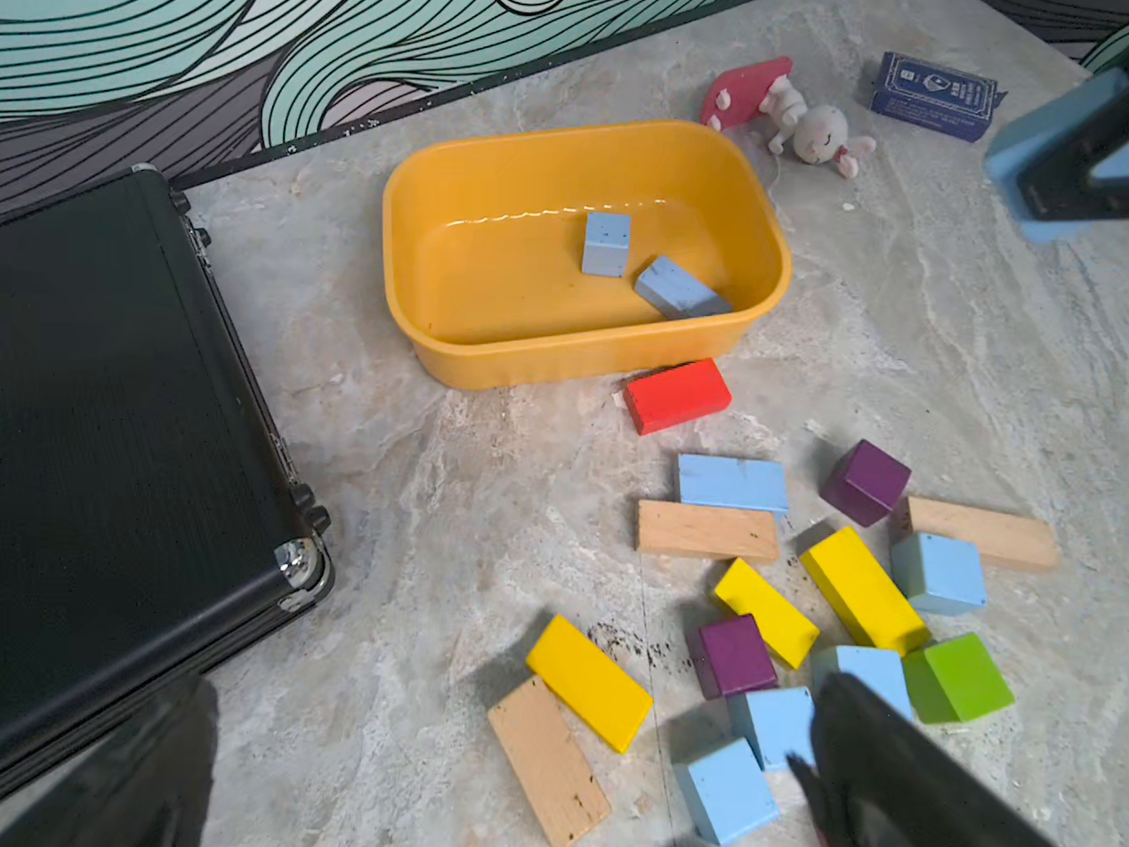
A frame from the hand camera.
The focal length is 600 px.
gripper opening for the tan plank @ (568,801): 0.03 m.
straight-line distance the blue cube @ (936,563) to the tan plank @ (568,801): 0.22 m.
